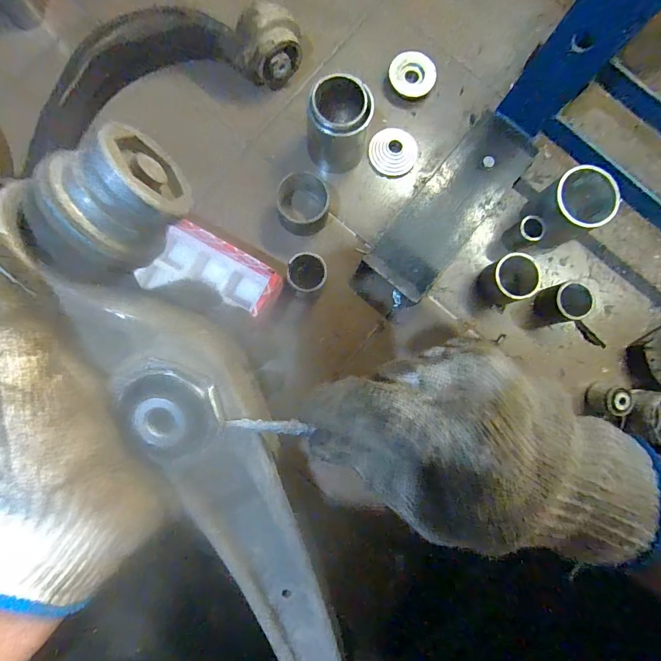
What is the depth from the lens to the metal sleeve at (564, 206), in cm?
58.4
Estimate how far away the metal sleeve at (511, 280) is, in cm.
58.3
